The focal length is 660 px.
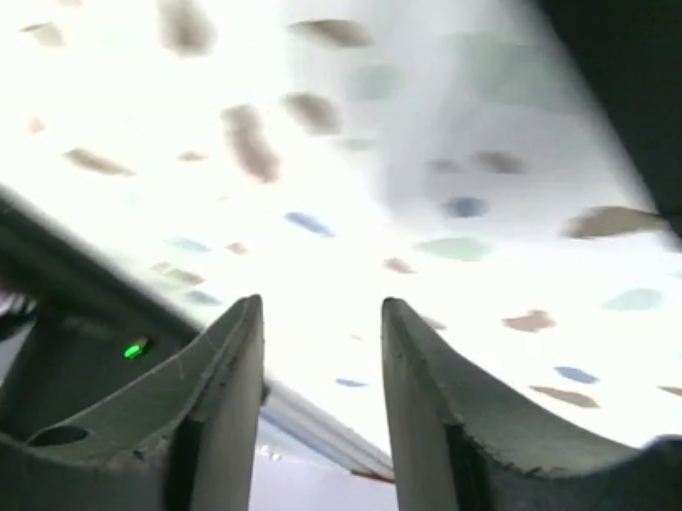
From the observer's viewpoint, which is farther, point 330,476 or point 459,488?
point 330,476

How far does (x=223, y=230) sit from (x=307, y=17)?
103 millimetres

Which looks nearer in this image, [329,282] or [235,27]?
[235,27]

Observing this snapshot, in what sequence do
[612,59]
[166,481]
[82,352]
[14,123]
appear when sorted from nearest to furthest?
[166,481], [612,59], [14,123], [82,352]

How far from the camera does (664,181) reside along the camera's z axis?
0.122 m

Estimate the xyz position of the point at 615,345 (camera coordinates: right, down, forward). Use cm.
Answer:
(8.0, 2.6, 19.4)

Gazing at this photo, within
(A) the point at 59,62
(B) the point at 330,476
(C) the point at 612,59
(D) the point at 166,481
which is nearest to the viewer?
(D) the point at 166,481

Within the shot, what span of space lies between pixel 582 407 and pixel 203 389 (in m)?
0.201

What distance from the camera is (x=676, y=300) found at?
16.1 cm

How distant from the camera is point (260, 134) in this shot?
15.0 cm

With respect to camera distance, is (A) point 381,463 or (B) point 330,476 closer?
(A) point 381,463

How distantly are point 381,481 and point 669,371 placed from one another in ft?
1.207

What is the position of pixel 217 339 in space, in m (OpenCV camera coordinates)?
(-0.021, 0.014, 0.114)

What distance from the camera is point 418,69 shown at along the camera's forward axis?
0.116m

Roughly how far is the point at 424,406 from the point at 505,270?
0.306 ft

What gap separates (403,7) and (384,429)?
32.4 centimetres

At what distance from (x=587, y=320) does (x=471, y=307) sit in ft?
0.108

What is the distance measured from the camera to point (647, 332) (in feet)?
0.592

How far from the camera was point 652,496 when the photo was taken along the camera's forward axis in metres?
0.035

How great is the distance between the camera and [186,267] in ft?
0.805

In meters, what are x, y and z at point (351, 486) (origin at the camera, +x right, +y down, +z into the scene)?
(0.008, 0.187, 0.542)

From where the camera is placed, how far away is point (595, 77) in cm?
10.5

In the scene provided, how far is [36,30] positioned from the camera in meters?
0.139
